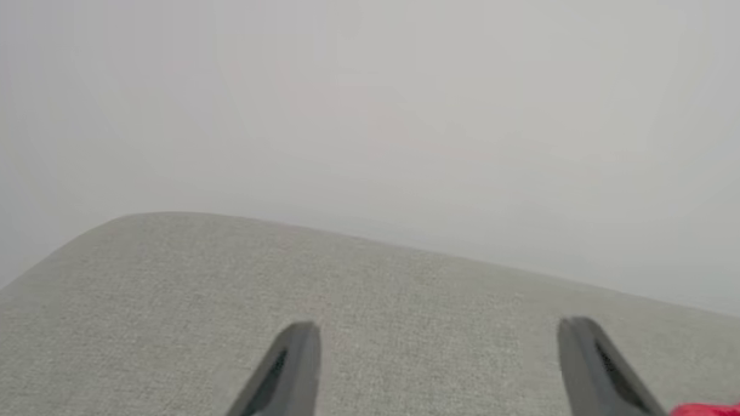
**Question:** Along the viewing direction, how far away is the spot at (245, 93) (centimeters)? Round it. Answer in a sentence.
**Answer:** Relative to the camera, the spot at (245, 93) sits at a depth of 63 centimeters.

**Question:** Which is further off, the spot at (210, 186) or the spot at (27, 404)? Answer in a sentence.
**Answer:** Between the spot at (27, 404) and the spot at (210, 186), the one that lies farther from the camera is the spot at (210, 186).

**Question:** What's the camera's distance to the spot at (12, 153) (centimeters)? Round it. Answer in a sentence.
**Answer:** In this image, the depth of the spot at (12, 153) is roughly 70 centimeters.

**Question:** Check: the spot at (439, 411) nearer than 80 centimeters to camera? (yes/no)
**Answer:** Yes

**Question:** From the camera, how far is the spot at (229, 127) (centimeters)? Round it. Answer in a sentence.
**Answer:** The z-distance from the camera to the spot at (229, 127) is 64 centimeters.

